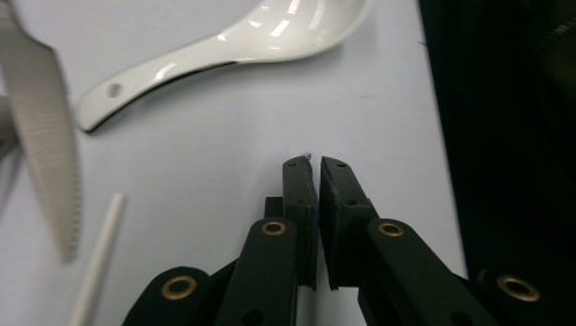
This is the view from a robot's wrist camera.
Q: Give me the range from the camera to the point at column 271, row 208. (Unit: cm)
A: 8.9 centimeters
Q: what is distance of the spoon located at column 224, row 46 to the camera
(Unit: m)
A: 0.123 meters
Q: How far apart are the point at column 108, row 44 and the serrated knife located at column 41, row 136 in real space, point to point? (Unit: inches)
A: 2.0 inches
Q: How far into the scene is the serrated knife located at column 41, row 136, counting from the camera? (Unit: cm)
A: 11.7 centimeters
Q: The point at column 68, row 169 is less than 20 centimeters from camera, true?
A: yes
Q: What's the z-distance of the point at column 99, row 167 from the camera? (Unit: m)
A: 0.115 meters
